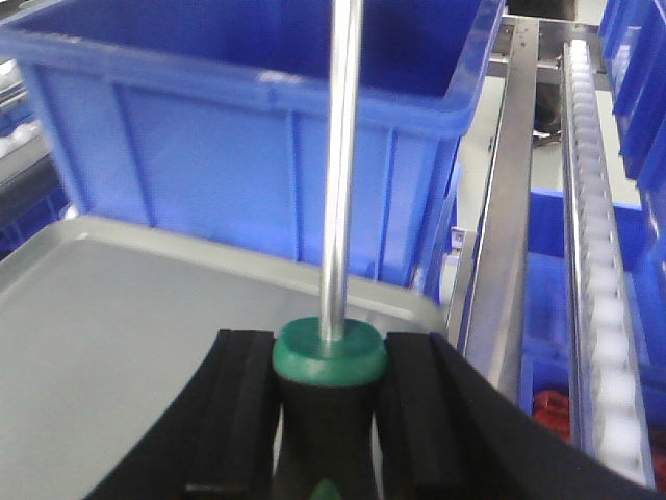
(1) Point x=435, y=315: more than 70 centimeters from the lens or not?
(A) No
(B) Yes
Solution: (A) No
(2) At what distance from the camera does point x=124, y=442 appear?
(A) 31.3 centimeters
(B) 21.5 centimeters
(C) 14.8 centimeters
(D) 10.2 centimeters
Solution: (A) 31.3 centimeters
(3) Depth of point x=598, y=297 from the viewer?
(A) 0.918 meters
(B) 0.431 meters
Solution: (B) 0.431 meters
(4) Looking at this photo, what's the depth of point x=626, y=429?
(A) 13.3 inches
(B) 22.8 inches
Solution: (A) 13.3 inches
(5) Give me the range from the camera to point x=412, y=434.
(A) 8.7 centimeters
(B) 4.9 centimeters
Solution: (A) 8.7 centimeters
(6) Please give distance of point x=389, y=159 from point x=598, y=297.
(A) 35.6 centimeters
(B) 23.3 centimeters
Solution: (B) 23.3 centimeters
